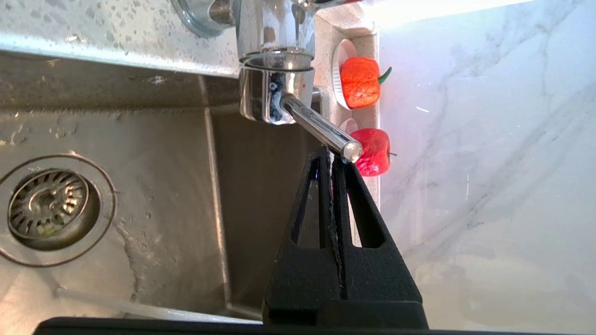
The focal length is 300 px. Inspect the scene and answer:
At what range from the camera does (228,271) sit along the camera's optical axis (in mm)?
569

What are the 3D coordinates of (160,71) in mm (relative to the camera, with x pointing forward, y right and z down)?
(207, -96, -68)

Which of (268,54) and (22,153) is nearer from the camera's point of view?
(268,54)

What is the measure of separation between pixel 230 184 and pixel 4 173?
30.0 cm

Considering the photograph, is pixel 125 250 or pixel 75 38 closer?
pixel 75 38

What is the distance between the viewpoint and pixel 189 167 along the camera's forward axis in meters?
0.503

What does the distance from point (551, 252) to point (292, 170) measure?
0.426 metres

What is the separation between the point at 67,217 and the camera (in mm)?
350

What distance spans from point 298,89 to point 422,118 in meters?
0.390

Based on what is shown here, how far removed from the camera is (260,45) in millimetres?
180

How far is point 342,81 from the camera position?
0.470 metres

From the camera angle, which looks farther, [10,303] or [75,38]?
[10,303]

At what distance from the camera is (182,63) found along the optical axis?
0.694 feet

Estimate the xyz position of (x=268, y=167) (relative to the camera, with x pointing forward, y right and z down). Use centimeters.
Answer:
(50.6, -5.2, -0.6)

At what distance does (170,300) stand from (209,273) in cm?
8.8

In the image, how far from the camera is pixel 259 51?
0.181 metres

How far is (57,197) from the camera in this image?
1.119ft

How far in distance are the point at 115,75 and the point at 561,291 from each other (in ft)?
2.131

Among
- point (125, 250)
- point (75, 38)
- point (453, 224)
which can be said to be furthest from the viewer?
point (453, 224)

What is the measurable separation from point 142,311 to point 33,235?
169 millimetres

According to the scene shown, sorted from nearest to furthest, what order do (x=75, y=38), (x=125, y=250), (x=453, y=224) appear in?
(x=75, y=38) < (x=125, y=250) < (x=453, y=224)

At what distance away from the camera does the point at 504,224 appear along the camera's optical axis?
1.605 ft

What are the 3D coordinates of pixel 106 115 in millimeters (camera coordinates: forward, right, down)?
(379, -244, -70)
